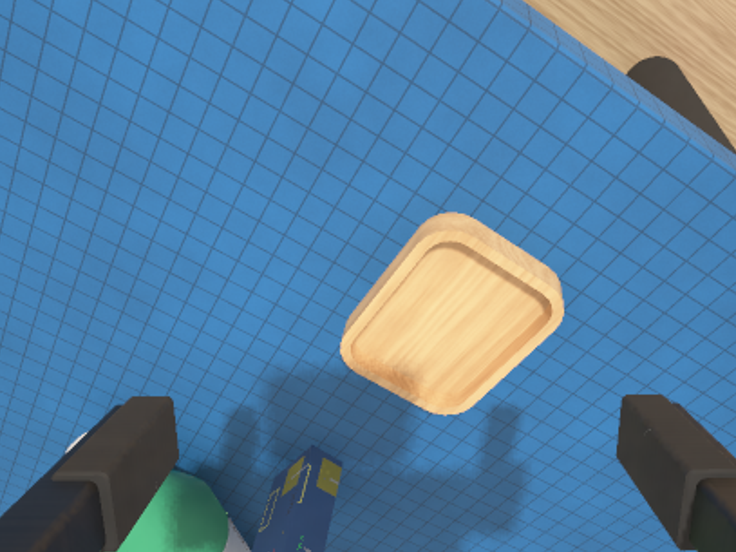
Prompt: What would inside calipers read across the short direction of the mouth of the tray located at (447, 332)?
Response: ~5.7 cm

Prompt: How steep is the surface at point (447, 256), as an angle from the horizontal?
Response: ~0 deg

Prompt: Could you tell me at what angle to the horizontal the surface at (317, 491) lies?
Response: ~90 deg

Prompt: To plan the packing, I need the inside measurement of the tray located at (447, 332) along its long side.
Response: ~7.5 cm

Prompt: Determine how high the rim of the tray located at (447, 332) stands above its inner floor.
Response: ~0.9 cm

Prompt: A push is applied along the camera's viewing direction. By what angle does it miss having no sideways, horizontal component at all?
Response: ~35 deg

